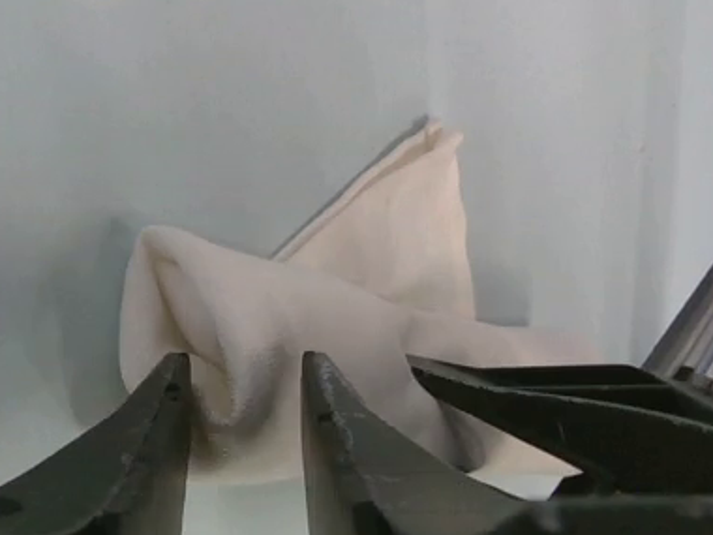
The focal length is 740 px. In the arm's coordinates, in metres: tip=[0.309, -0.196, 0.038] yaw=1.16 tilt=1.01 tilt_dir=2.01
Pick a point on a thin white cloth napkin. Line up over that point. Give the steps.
Thin white cloth napkin: at (351, 299)
Going straight down, the gripper lands at: (213, 360)
Offset right in the image: about 0.061 m
Offset up in the image: about 0.002 m
Image right, in the arm's axes = (cos(yaw), sin(yaw)) = (cos(1.16), sin(1.16)) = (0.399, 0.917)
Image up, in the arm's axes = (-sin(yaw), cos(yaw)) = (-0.917, 0.399)
Move = offset right * image right + offset up * image up = 0.061 * (0.399, 0.917) + 0.002 * (-0.917, 0.399) = (0.023, 0.057) m
Goal = tip + move = (0.309, -0.196) + (0.023, 0.057) = (0.332, -0.139) m
Distance to move = sqrt(0.023^2 + 0.057^2) = 0.061 m
Lined up to begin with (within 0.02 m)? 0.061 >= 0.02, so no
